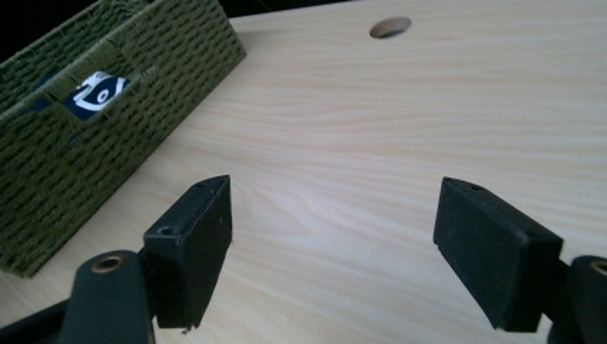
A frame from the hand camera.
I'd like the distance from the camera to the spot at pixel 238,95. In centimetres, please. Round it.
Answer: ~40 centimetres.
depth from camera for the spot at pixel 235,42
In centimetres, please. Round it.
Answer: ~44 centimetres.
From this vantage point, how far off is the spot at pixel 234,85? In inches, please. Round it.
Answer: ~17 inches.
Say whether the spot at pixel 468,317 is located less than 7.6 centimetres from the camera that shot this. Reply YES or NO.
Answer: NO.
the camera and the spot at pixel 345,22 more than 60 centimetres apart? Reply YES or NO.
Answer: NO.
